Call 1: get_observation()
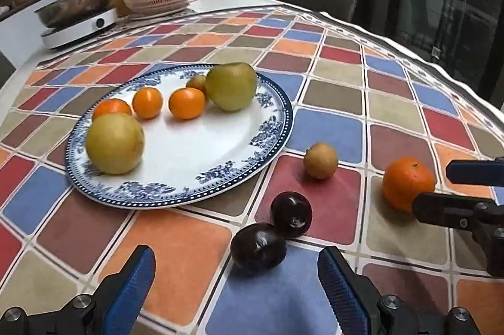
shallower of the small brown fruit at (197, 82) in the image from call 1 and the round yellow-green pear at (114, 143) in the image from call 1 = the round yellow-green pear
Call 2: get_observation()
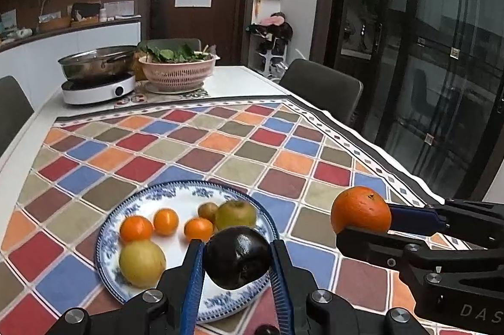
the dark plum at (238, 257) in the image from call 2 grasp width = 1.1 in
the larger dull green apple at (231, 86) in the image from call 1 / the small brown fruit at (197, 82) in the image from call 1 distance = 2.0 in
